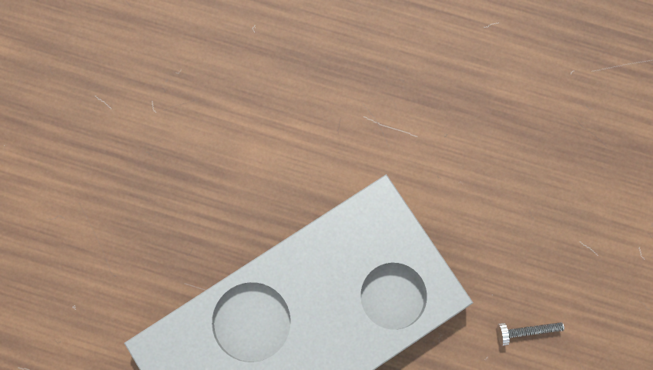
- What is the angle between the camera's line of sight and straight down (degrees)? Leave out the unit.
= 11
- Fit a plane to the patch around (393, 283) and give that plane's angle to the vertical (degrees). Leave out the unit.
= 90
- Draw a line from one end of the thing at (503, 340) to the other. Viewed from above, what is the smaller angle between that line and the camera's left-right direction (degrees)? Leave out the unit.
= 7
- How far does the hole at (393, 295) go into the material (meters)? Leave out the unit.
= 0.01
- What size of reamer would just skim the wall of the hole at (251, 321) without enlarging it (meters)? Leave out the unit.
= 0.03
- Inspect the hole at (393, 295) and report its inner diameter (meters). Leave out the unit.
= 0.03
